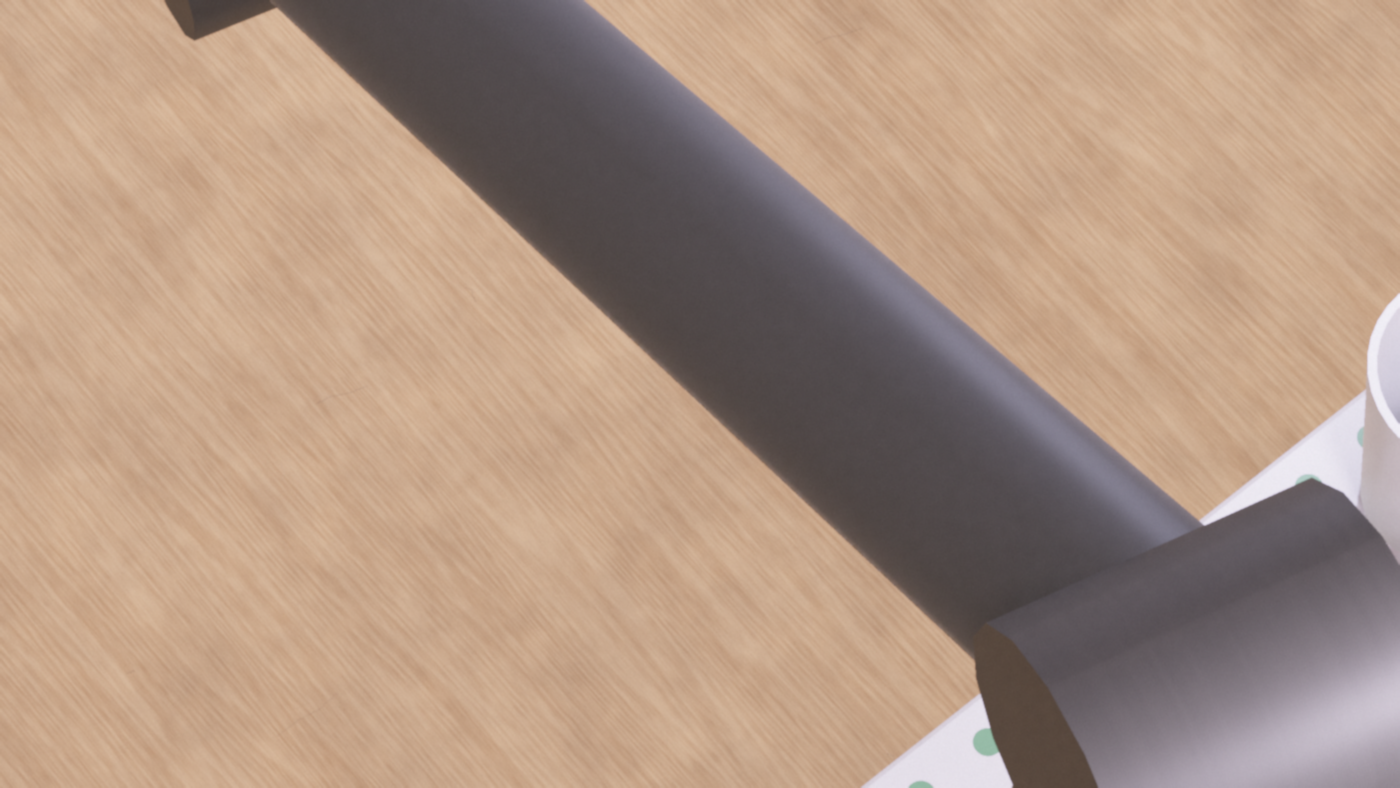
sensor-to-spot at (1042, 199) distance - 2.56 m
lens-to-spot at (1249, 312) distance - 2.53 m
the spot at (77, 774) camera distance - 2.40 m
estimated depth of the spot at (722, 300) - 1.01 m
the spot at (838, 317) vs the spot at (1363, 458) closest - The spot at (838, 317)
depth at the spot at (96, 113) - 2.58 m
